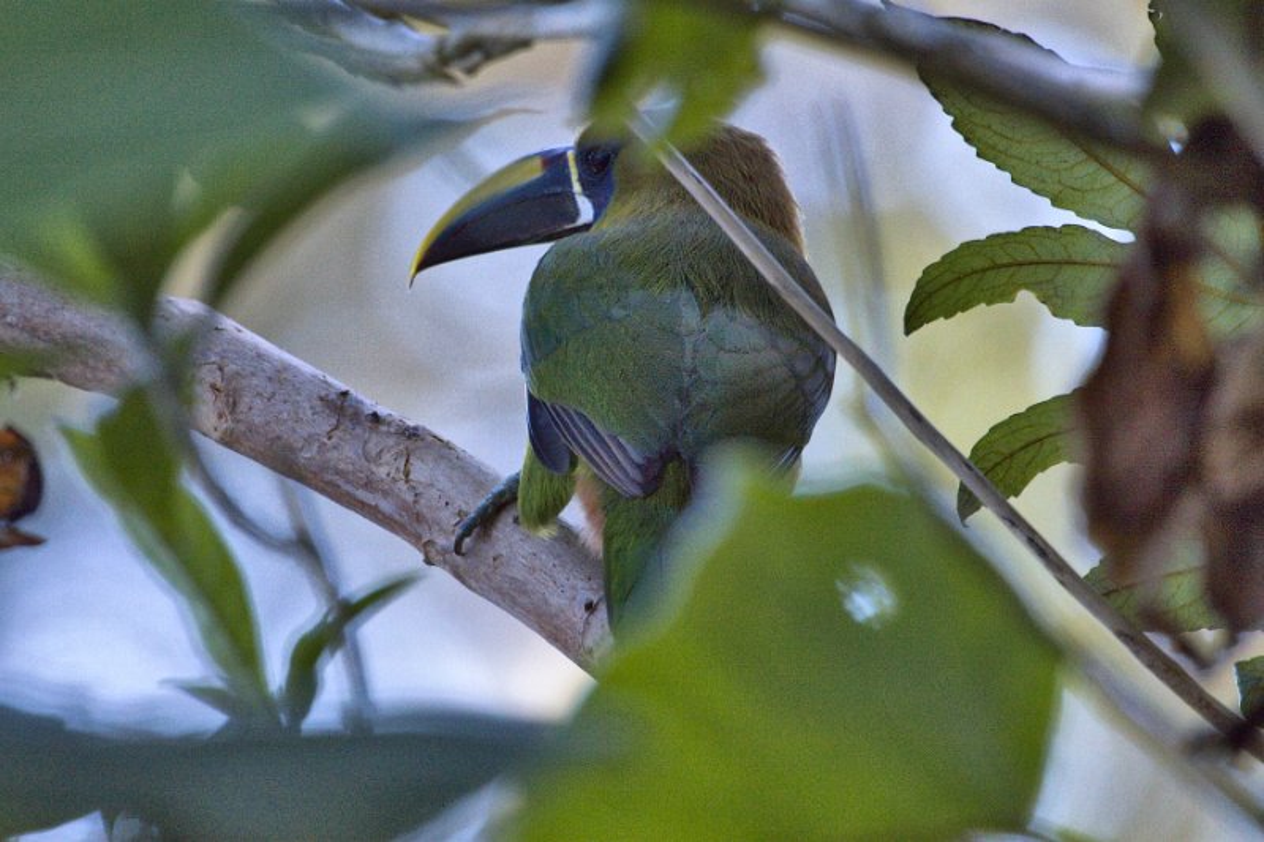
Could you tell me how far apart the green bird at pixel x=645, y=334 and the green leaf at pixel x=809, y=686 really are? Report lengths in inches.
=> About 17.8 in
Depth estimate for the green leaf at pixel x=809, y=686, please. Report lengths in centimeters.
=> About 40.3 cm
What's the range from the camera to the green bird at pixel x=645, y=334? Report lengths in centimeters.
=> About 84.6 cm
